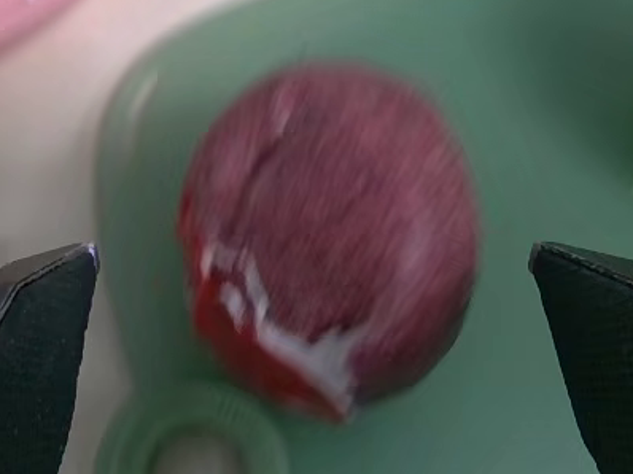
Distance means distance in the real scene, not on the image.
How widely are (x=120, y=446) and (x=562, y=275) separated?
0.279 ft

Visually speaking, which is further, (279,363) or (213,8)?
(213,8)

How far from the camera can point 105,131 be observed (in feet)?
0.475

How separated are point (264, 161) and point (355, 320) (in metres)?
0.028

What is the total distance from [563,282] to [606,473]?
2.7cm

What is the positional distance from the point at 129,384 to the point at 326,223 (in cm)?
5.7

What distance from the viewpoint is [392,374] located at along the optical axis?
101 millimetres

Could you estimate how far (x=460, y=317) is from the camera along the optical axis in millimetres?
108

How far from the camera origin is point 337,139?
10.0 centimetres

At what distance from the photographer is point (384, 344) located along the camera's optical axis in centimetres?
9.7

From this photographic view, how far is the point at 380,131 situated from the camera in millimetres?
102

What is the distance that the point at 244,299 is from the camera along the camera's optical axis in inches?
3.73

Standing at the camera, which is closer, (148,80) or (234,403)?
(234,403)

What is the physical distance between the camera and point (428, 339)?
102 mm

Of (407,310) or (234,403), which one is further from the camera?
(234,403)

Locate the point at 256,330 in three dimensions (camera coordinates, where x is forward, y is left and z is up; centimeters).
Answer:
(9.4, 0.9, -1.4)

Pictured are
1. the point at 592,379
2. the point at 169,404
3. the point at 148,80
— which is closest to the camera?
the point at 592,379

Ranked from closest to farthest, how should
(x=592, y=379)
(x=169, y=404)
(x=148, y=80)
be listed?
(x=592, y=379)
(x=169, y=404)
(x=148, y=80)

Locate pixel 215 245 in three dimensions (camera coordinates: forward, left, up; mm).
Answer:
(97, 16, -1)

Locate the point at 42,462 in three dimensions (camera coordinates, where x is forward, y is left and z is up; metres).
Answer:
(0.074, 0.033, -0.027)

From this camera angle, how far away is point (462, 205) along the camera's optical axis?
10.5 centimetres

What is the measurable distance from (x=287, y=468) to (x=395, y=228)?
5.7 cm
